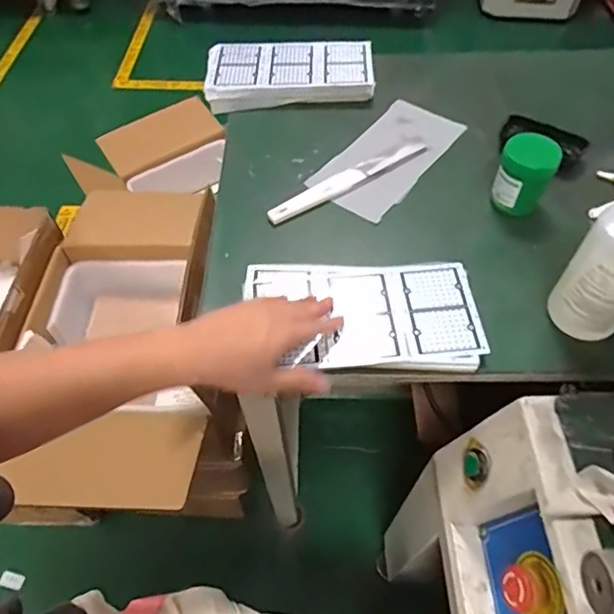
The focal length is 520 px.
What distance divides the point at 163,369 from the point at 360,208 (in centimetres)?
34.7

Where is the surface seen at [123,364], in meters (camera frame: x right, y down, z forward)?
(-0.141, 0.044, 0.401)

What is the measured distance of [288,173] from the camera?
2.291 feet

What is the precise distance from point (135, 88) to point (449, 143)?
1.79m

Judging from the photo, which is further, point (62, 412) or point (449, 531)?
point (449, 531)

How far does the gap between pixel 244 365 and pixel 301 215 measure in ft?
0.87

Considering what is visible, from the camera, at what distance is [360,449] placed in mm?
1249

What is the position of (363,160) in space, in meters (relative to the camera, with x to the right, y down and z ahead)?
(0.077, -0.199, 0.708)

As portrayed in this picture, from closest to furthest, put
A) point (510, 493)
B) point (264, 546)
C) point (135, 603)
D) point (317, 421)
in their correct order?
point (510, 493), point (135, 603), point (264, 546), point (317, 421)

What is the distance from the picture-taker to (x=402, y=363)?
520 millimetres

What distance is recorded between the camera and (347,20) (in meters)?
2.35

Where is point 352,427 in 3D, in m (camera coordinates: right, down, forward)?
(0.110, 0.292, 1.264)

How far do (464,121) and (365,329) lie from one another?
0.39 m

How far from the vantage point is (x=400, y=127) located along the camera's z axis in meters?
0.75

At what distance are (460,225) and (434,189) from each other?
0.06 metres

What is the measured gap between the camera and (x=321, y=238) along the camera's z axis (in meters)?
0.64

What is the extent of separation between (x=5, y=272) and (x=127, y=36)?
1.74 metres

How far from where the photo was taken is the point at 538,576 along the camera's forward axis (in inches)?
19.24

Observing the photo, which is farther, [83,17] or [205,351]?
[83,17]

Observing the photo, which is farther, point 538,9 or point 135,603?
point 538,9

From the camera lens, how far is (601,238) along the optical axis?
1.546ft

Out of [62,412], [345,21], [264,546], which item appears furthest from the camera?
[345,21]

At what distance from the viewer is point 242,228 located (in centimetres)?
64.1
